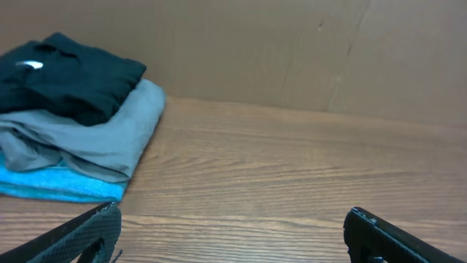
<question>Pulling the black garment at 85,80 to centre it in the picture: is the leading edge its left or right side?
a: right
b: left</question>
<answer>a</answer>
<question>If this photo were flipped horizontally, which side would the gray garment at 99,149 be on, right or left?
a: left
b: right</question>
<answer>b</answer>
